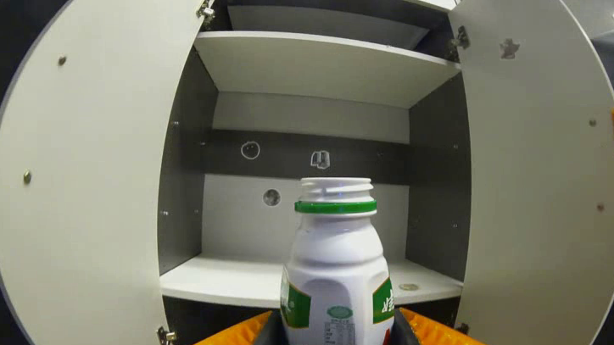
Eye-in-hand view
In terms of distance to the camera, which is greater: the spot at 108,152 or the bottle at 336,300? the spot at 108,152
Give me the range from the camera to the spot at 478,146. 0.362m
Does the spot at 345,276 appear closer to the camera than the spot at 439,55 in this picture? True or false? true
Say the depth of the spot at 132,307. 0.233m
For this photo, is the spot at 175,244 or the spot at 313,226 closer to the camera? the spot at 313,226
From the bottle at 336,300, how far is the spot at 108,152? 0.254m
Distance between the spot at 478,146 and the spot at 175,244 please 0.543m
